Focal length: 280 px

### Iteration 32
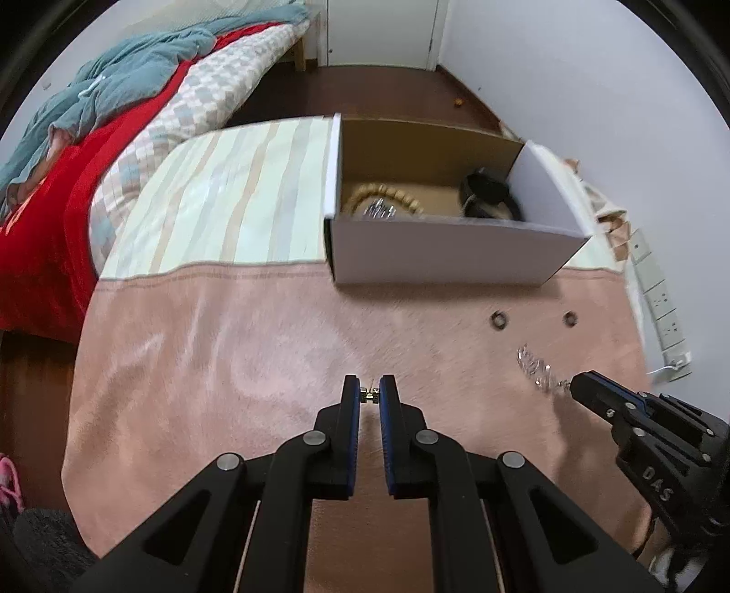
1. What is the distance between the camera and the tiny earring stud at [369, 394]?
12.2 cm or so.

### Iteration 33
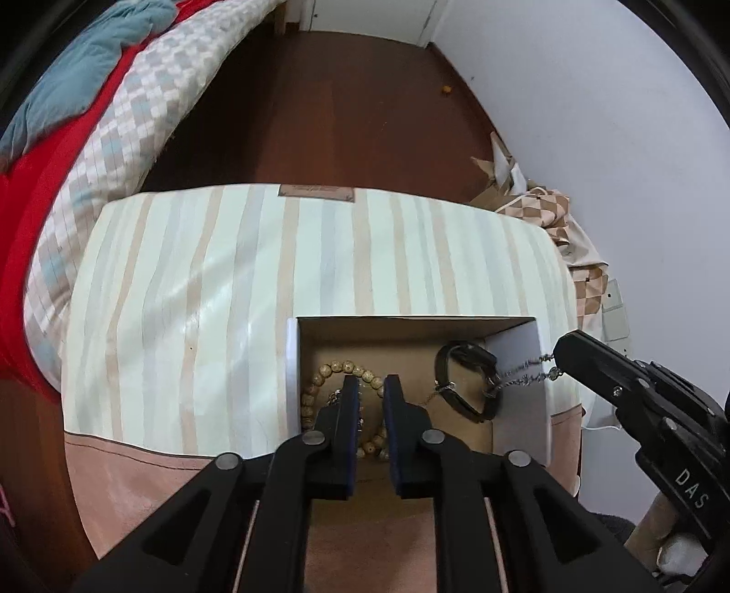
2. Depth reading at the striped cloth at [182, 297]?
Close to 19.2 cm.

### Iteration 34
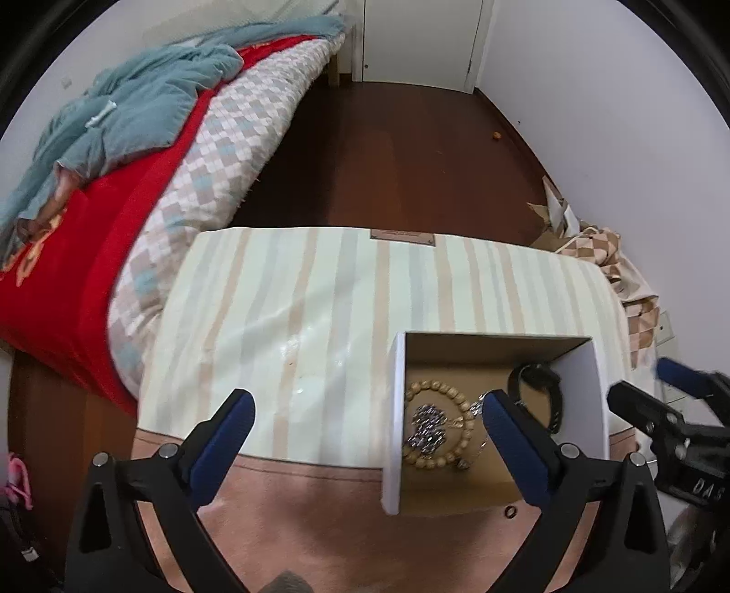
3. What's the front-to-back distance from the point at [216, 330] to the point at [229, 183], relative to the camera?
About 11.4 cm further away.
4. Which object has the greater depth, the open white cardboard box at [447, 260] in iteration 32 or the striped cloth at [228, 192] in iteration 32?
The farther one is the striped cloth.
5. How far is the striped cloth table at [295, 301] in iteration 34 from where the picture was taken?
Its depth is about 26.1 cm.
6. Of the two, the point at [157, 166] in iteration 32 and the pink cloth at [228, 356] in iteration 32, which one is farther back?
The point at [157, 166] in iteration 32 is further.
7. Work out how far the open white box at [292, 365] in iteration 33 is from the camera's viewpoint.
Roughly 13.5 cm.
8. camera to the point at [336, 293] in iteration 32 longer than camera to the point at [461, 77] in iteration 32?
No.
